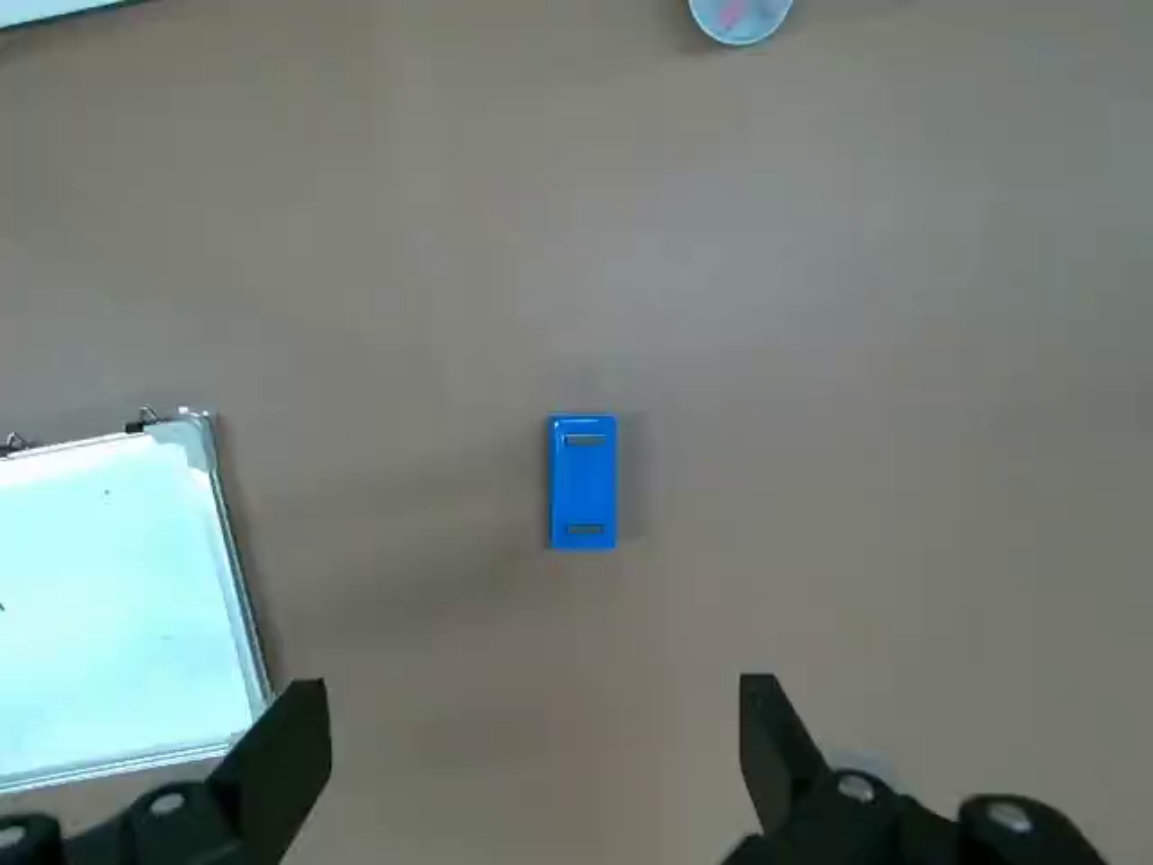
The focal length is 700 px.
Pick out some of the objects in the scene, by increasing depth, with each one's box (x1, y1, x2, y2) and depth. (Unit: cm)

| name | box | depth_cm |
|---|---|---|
| blue rectangular block | [548, 414, 618, 550] | 55.2 |
| white board | [0, 414, 268, 791] | 60.0 |

